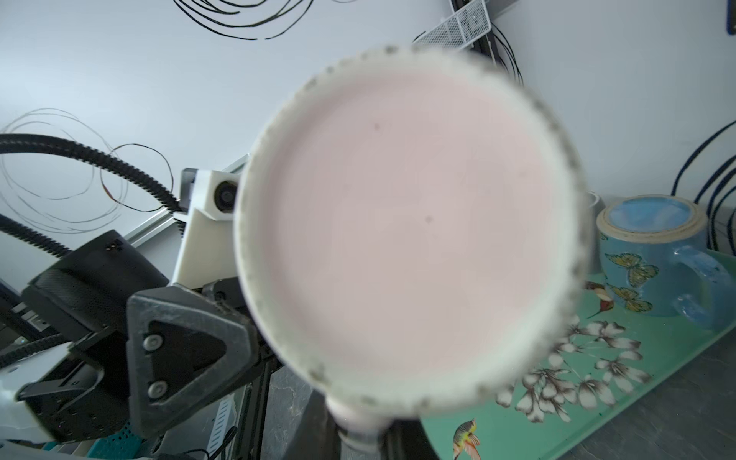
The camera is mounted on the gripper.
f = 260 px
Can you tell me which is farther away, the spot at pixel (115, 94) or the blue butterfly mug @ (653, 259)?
The spot at pixel (115, 94)
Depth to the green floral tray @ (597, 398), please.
~11.1 inches
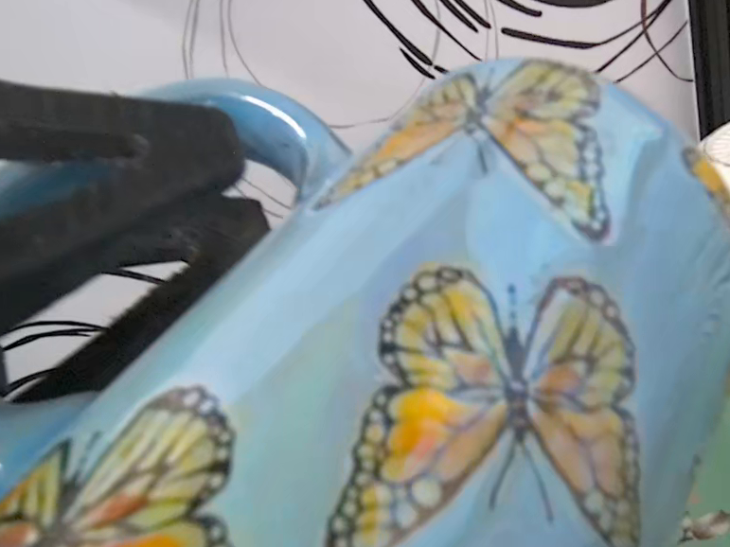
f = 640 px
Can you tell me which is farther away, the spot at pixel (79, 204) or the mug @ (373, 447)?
The spot at pixel (79, 204)
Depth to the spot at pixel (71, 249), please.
~3.8 inches
